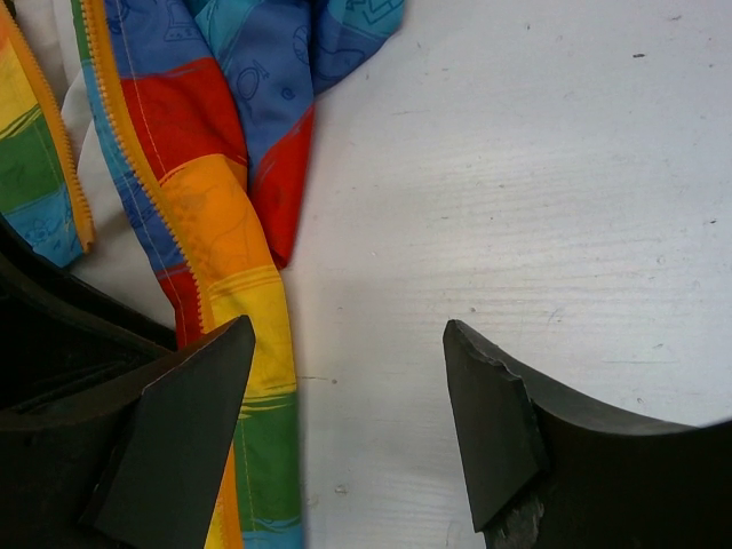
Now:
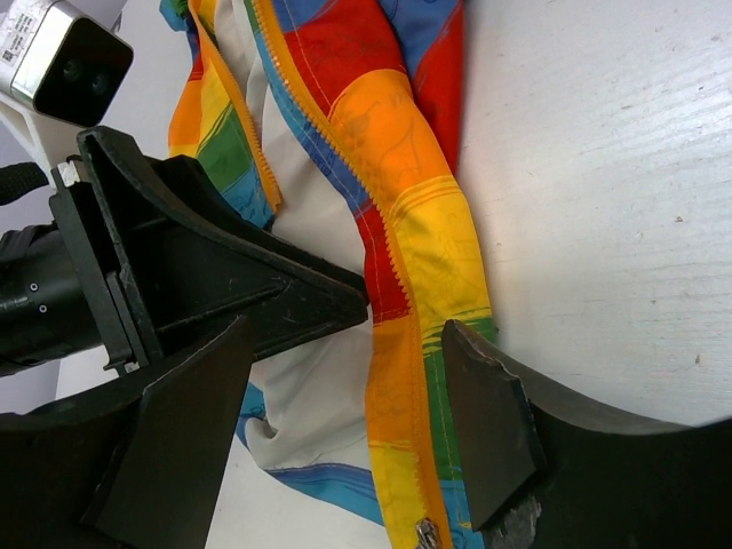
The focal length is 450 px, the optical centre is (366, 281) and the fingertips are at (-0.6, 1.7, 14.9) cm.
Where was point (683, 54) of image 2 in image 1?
[482, 190]
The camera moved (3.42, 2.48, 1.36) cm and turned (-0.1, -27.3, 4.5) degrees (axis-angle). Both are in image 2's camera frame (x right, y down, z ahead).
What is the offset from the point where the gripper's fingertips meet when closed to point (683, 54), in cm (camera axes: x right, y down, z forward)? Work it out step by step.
Same point in image 1: (482, 190)
Lens distortion: small
Corrected for the turn = (482, 190) rotated by (0.1, 27.3, -4.5) degrees = (756, 141)
Disparity in y = 141 - 54 = 87 px
Pixels from centre = 141 - 281 = -140 px
Depth = (focal length × move down - pixels from centre × move ahead) / disparity = (450 × 2.48 - (-140) × 1.36) / 87 = (1116 - (-190.4)) / 87 = 1306.4 / 87 = 15.0 cm
Right of the camera ≈ 10.7 cm
Down from the camera ≈ -7.6 cm
From the fingertips = (right, down, depth) - fingertips = (10.7, -7.6, 15.0) - (-0.6, 1.7, 14.9) = (11.3, -9.3, 0.1) cm
Between the fingers? no
